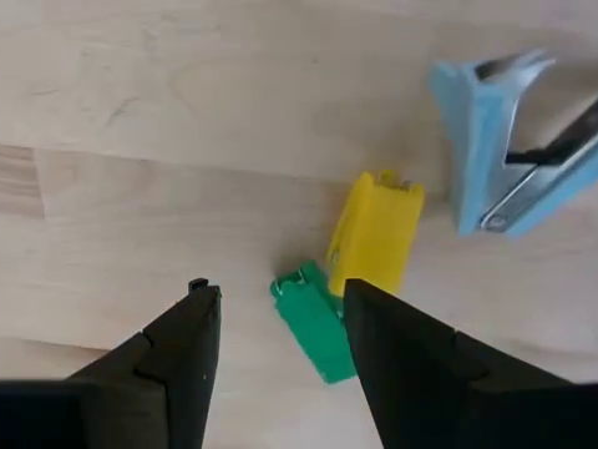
If a caption for this image read 'the small green stapler near (315, 317) is on the left, the light blue staple remover near (490, 137) is on the right', would the caption contain an error?
1. yes
2. no
Answer: 2
After turning the image 90 degrees counterclockwise, is the light blue staple remover near (490, 137) below or above the small yellow stapler near (375, 235)?
1. above
2. below
Answer: 1
